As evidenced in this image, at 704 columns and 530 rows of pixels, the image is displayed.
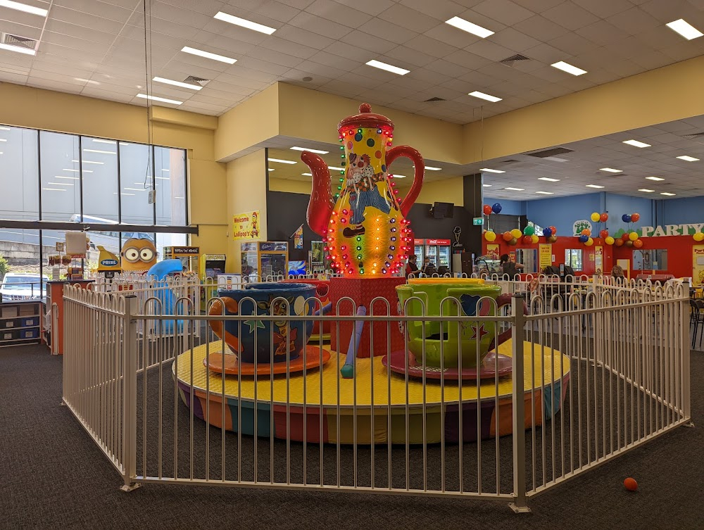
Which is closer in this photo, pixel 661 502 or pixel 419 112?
pixel 661 502

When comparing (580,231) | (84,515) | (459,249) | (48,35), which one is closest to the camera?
(84,515)

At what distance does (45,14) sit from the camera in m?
7.96

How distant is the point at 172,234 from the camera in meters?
13.4

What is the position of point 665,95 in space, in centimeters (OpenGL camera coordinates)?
(644, 348, -1025)

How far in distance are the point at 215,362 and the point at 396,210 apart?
2.66 meters

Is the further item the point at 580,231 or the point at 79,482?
the point at 580,231

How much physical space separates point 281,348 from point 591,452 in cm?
267

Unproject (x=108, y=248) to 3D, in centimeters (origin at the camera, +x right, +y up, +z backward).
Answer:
(-616, 41, -1265)

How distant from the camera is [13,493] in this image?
312cm

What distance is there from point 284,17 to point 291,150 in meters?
4.65

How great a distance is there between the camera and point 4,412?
485 centimetres

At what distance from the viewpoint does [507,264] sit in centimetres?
1291

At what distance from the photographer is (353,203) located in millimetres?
5742

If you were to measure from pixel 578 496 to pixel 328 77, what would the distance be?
9.65 m

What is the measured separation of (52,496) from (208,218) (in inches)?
432

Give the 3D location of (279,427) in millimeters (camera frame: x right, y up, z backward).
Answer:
(-555, -1251, -3840)

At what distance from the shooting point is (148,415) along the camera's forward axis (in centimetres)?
459

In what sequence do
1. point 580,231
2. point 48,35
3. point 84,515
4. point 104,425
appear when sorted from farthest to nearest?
point 580,231 → point 48,35 → point 104,425 → point 84,515

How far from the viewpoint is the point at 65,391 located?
511cm

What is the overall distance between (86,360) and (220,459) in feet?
4.94

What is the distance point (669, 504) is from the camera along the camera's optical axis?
289cm

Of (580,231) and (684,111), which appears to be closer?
(684,111)
